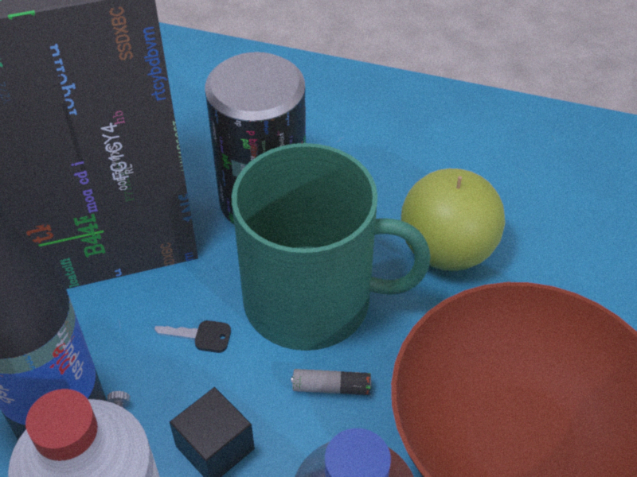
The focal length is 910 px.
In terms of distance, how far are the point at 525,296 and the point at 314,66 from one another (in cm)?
30.9

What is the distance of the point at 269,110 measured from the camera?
584 millimetres

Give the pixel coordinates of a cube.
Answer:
[212,434]

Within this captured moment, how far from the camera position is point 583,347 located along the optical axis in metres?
0.588

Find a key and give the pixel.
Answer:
(202,335)

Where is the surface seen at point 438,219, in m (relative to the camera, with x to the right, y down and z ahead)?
(0.080, -0.013, 0.609)

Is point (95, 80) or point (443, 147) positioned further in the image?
point (443, 147)

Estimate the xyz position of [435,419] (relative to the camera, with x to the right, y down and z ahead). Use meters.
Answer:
(0.073, 0.113, 0.570)

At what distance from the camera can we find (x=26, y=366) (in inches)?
19.12

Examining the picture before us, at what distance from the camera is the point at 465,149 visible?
731 mm

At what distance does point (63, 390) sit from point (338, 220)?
0.845ft

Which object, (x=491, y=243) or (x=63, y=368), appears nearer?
(x=63, y=368)

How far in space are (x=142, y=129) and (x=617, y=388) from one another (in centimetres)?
33.5

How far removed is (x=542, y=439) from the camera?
56.9 centimetres

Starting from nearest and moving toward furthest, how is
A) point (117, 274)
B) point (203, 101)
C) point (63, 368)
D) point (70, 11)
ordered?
point (70, 11), point (63, 368), point (117, 274), point (203, 101)

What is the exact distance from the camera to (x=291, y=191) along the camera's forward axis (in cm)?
61.5

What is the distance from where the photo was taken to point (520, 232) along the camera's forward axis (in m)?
0.678

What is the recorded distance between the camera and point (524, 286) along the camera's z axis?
0.585 meters

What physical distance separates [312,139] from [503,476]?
313mm
